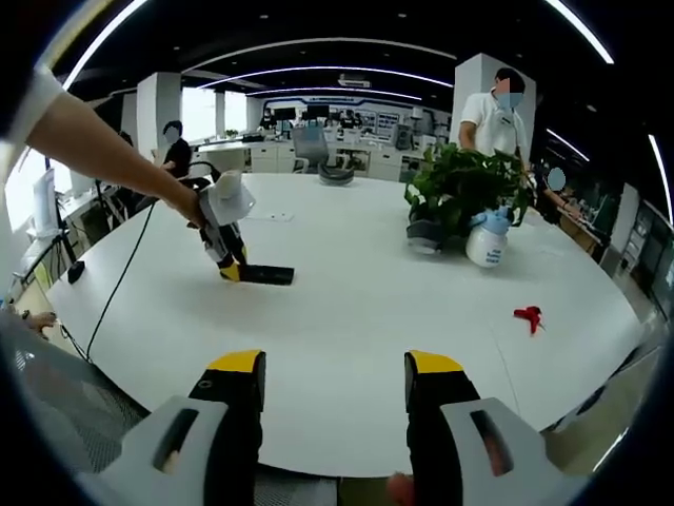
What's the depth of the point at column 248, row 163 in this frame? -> 2.84 meters.
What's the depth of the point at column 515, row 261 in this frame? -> 0.51 meters.
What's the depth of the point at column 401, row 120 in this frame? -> 4.56 meters.
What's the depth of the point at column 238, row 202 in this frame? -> 0.30 meters.
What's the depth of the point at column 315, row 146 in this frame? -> 2.20 meters.
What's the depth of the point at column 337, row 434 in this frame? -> 0.19 meters.
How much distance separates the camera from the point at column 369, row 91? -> 4.49 meters.
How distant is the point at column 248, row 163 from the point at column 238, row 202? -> 3.03 meters.
